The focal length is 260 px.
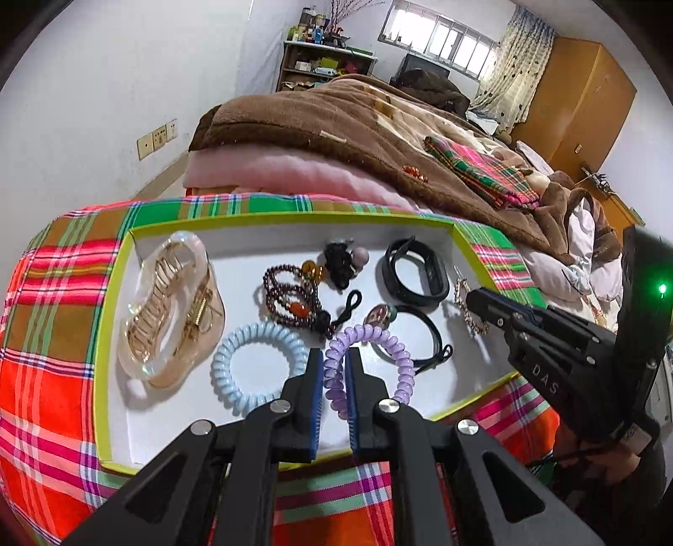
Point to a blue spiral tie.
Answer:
(253, 361)

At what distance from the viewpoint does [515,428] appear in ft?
0.478

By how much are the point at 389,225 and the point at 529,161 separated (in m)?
1.819

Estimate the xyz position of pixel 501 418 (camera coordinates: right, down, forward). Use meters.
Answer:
(0.129, 0.099, 0.149)

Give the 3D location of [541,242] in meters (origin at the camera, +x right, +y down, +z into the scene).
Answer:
(0.458, -0.102, 0.426)

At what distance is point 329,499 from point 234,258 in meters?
0.169

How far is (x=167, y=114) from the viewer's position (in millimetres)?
719

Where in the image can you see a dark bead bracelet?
[290, 298]

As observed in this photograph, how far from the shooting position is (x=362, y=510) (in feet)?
0.333

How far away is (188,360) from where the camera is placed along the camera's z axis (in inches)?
4.61

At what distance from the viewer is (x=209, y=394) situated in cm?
12.2

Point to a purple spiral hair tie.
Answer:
(391, 353)

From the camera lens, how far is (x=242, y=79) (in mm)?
1110

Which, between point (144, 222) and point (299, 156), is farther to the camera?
point (299, 156)

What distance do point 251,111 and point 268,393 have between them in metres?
0.385

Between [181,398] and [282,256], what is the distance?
0.122m

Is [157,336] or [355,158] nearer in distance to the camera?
[157,336]

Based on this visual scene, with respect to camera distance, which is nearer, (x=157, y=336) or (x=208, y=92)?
(x=157, y=336)

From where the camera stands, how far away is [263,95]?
34.8 centimetres

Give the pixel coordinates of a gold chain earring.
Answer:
[461, 286]

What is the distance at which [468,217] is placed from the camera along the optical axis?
0.385 m

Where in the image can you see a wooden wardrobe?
(581, 105)

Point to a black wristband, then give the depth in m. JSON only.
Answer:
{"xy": [417, 273], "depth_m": 0.214}
